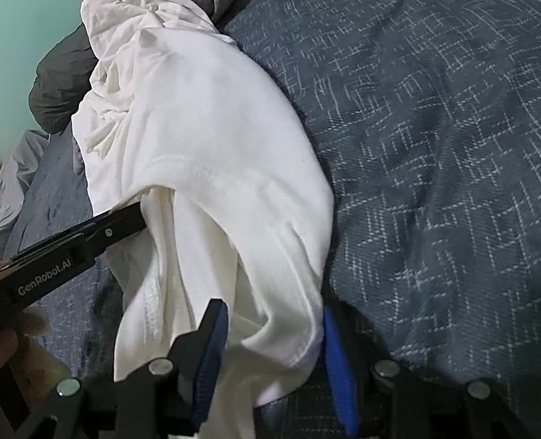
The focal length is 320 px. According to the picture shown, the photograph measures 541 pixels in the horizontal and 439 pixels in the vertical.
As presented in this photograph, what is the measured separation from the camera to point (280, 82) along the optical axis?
8.03 inches

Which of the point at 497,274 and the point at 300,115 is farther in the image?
the point at 300,115

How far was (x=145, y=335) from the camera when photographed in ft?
0.50

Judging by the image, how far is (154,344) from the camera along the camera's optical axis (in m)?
0.15

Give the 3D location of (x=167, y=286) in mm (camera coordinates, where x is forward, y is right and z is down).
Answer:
(164, -57, 37)

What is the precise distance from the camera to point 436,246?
10.3cm

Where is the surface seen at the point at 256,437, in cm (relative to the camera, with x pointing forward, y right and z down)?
(11.6, -0.7, 9.8)

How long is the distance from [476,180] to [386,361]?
76 mm

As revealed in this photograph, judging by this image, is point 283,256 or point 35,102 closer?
point 283,256

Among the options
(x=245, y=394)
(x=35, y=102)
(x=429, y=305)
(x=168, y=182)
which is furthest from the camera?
(x=35, y=102)

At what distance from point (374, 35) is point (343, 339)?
178 millimetres

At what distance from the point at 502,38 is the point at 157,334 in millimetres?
242

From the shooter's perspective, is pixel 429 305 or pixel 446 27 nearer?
pixel 429 305

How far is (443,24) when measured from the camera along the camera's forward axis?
0.14 m

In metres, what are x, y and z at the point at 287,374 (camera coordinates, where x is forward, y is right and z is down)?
(0.119, 0.007, 0.064)

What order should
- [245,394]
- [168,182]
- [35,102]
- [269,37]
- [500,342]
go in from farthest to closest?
1. [35,102]
2. [269,37]
3. [168,182]
4. [245,394]
5. [500,342]

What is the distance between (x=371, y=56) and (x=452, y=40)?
0.05 meters

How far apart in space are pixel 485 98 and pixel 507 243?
65mm

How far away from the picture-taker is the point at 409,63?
0.459ft

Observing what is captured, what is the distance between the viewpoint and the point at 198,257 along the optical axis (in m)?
0.16

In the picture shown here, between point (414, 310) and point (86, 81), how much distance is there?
1.13 metres

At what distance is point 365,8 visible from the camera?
18.6 cm

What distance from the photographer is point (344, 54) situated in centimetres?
17.5
